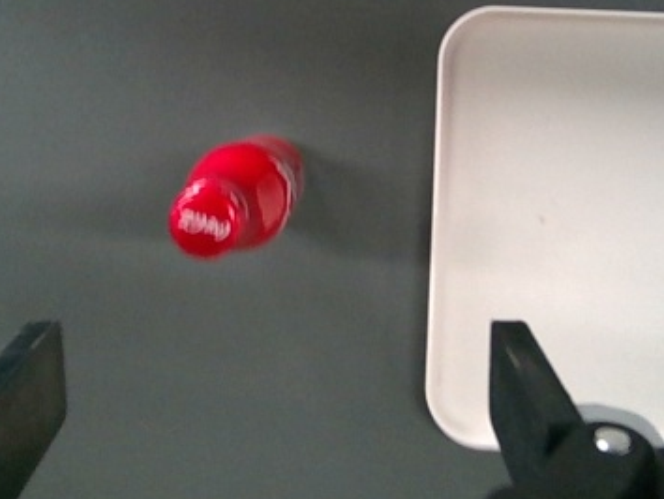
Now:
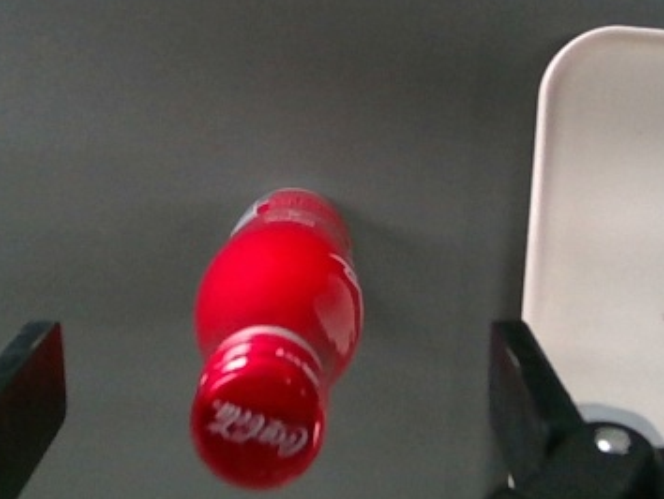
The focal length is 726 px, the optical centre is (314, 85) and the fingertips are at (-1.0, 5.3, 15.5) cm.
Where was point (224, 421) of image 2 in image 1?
[184, 220]
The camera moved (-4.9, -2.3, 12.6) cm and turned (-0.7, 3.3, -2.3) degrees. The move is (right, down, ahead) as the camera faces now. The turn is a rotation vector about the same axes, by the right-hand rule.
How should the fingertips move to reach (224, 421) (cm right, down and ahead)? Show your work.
Match in image 1: (184, 220)
Lens distortion: small
Corrected for the turn = (184, 220) rotated by (0.7, -3.3, 2.3) degrees = (135, 206)
Shift in y = 206 - 421 = -215 px
Pixels from centre = 206 - 85 = 121 px
Depth = (focal length · move down - pixels from centre · move ahead) / shift = (726 · (-2.3) - 121 · 12.6) / (-215) = (-1669.8 - 1524.6) / (-215) = -3194.4 / (-215) = 14.9 cm
Right of the camera = (x - centre x) · depth / focal length = (224 - 314) · 14.9 / 726 = -1.8 cm
Down from the camera = (y - centre y) · depth / focal length = (421 - 85) · 14.9 / 726 = 6.9 cm
From the fingertips = (right, down, depth) - fingertips = (-1.8, 6.9, 14.9) - (-1.0, 5.3, 15.5) = (-0.8, 1.6, -0.6) cm
Would closing now pinch that exact spot? maybe
